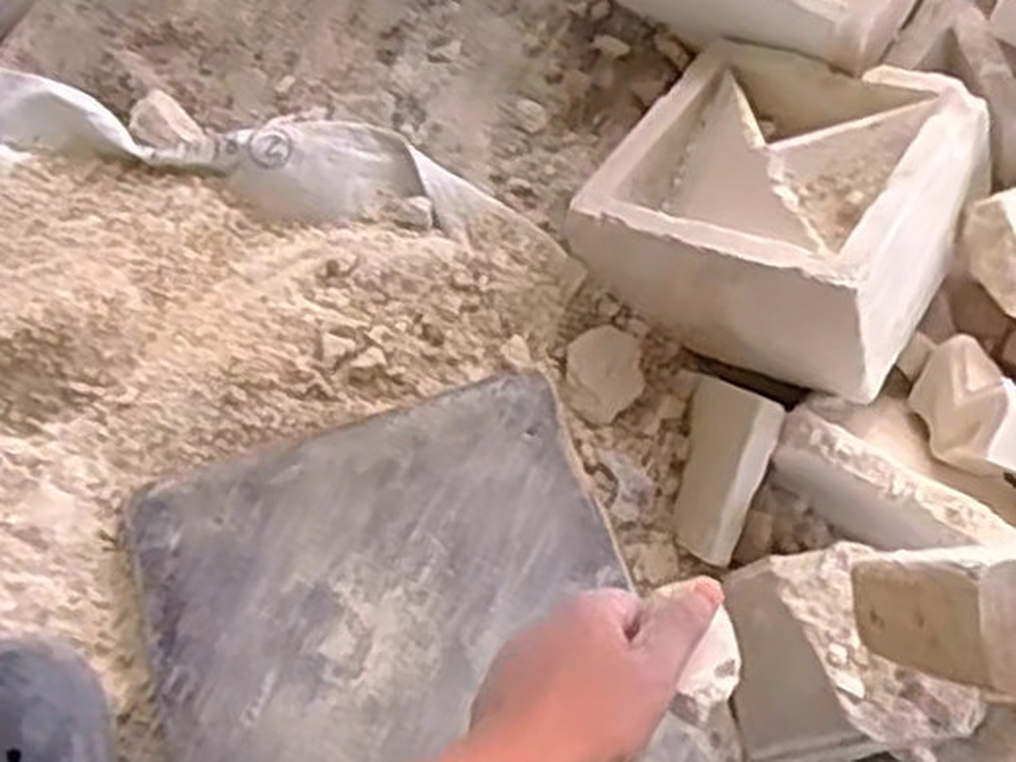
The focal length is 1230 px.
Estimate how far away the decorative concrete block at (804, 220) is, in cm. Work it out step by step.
Opposite edges: (638, 122), (946, 277)
Physical size ≈ 22.3 cm
Apparent size = √((946 − 638)² + (277 − 122)²) = 345 px
Distance from the camera = focal length × physical size ÷ apparent size = 1230 × 22.3 ÷ 345 = 79.5 cm
